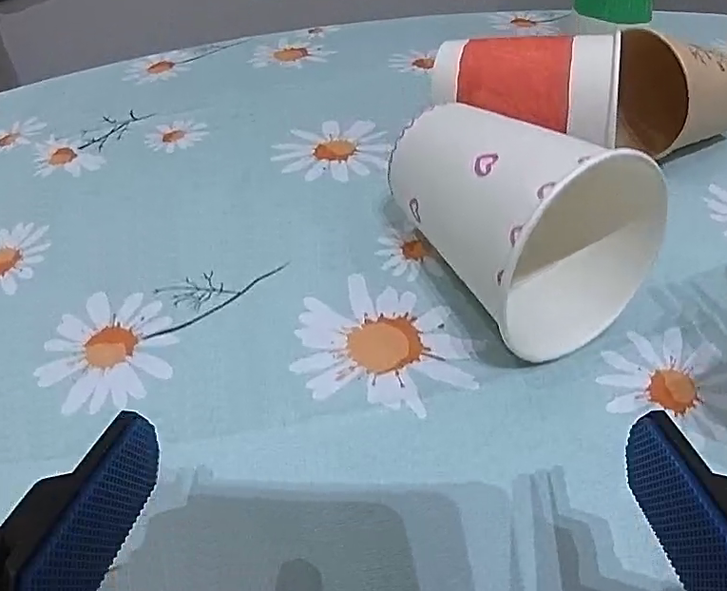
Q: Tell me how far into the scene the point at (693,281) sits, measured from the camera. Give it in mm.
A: The point at (693,281) sits about 217 mm away.
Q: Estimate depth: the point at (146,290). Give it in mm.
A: About 232 mm.
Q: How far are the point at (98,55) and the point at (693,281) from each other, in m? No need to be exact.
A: Close to 0.99 m.
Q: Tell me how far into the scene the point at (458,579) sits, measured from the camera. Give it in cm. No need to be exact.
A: It's roughly 14 cm from the lens.
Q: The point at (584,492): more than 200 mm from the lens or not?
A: nope
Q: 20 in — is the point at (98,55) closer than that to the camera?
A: nope
